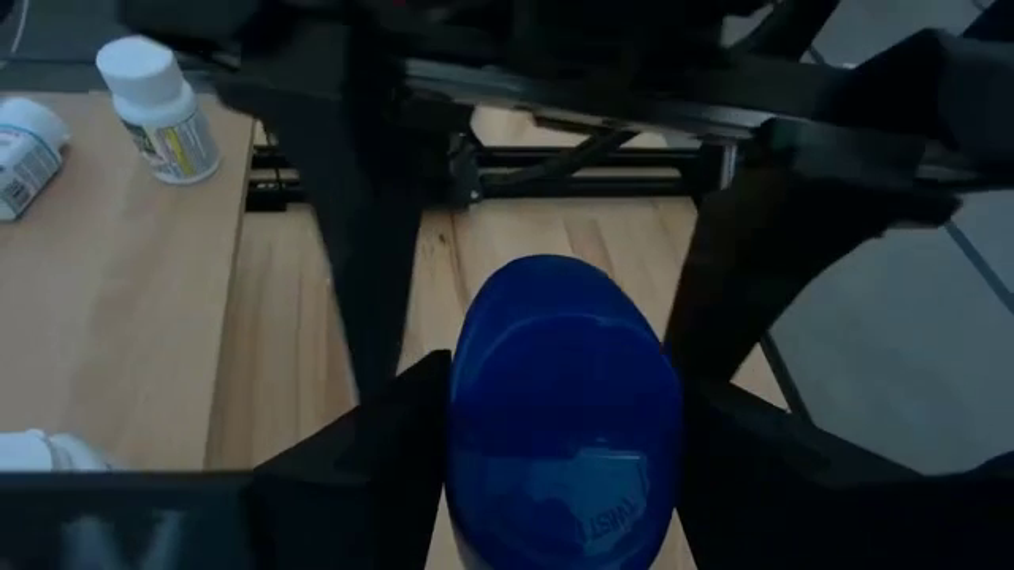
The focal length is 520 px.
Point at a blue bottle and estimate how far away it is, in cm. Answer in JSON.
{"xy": [564, 426], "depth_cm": 8.3}
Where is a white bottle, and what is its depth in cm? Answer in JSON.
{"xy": [156, 108], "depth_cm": 34.7}
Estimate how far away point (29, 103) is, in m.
0.366
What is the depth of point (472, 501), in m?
0.084
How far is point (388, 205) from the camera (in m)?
0.113
